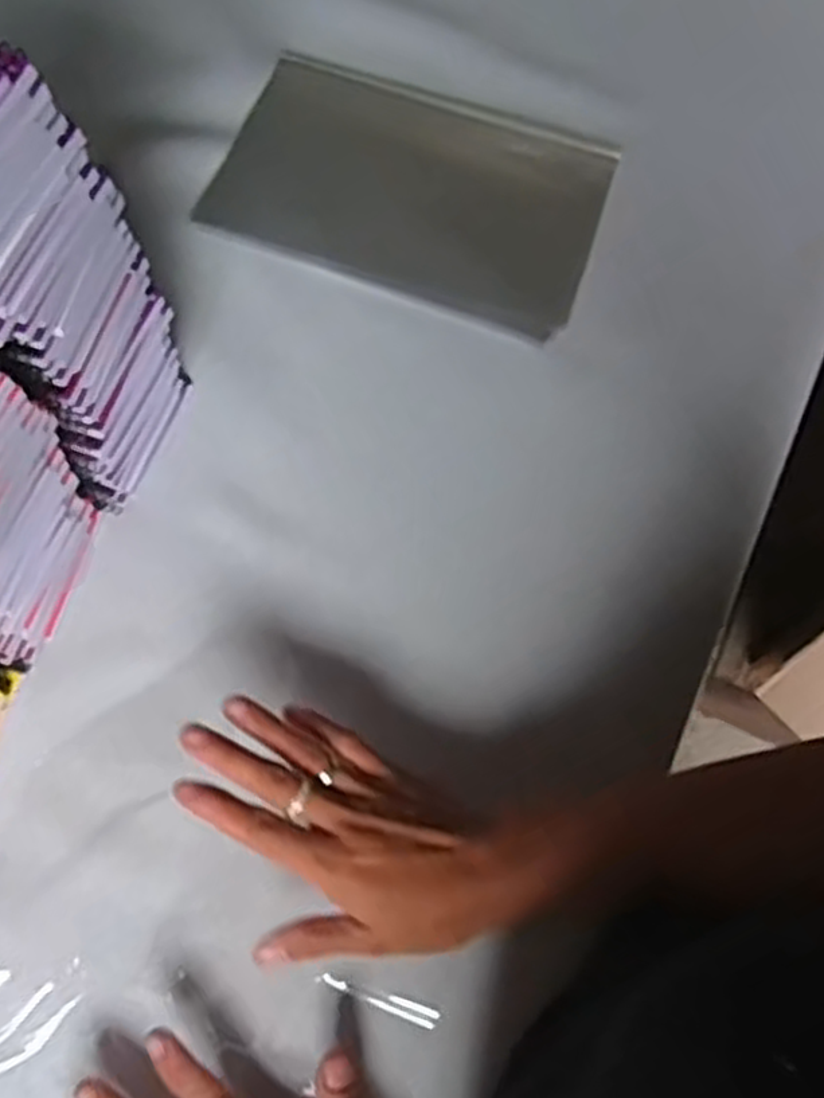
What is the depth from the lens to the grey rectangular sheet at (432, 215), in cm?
65.1
